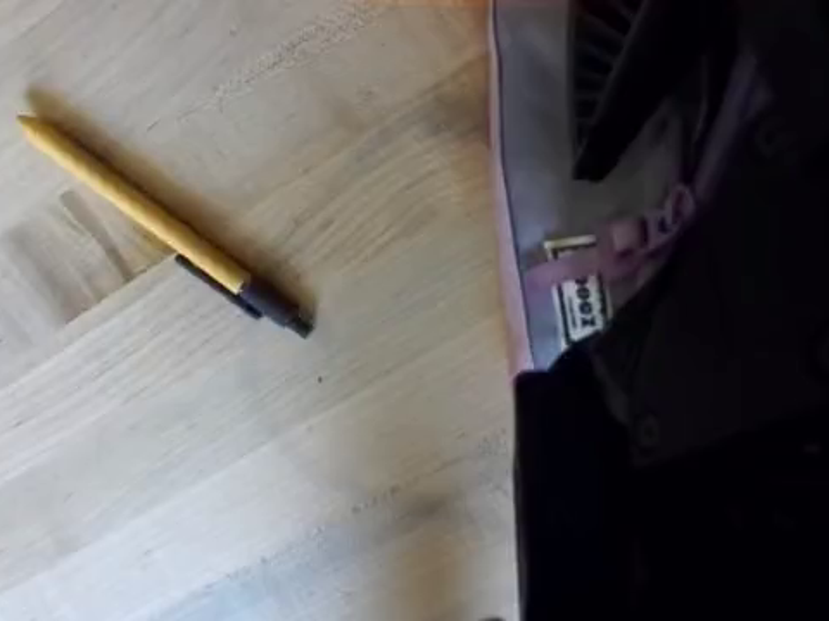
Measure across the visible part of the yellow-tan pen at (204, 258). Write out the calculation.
True size: about 14.6 cm
Edges: (19, 123), (307, 334)
Apparent size = sqrt((307 - 19)^2 + (334 - 123)^2) = 357 px
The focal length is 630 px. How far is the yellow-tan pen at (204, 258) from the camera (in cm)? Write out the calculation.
Depth = focal length * true size / apparent size = 630 * 14.6 / 357 = 25.8 cm
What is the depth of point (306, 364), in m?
0.277
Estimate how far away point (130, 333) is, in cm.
28.1
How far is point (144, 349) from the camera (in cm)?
28.2
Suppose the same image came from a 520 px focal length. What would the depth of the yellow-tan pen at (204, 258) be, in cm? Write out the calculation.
Depth = focal length * true size / apparent size = 520 * 14.6 / 357 = 21.3 cm
